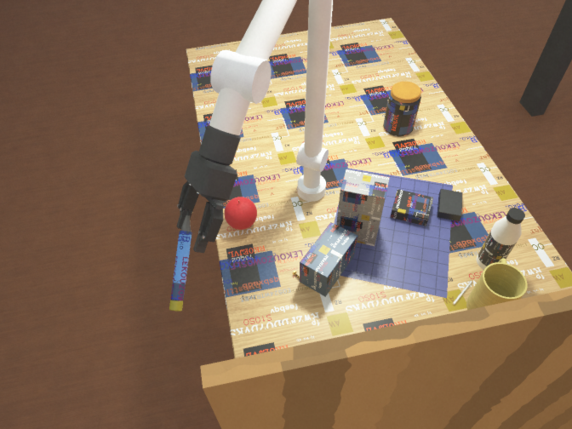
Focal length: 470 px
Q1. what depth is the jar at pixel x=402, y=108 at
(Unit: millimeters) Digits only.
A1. 1222

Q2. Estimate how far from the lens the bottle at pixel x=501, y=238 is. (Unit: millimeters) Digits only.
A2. 944

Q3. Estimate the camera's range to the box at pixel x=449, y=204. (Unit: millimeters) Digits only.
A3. 1120

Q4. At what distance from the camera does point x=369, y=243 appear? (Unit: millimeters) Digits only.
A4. 1073

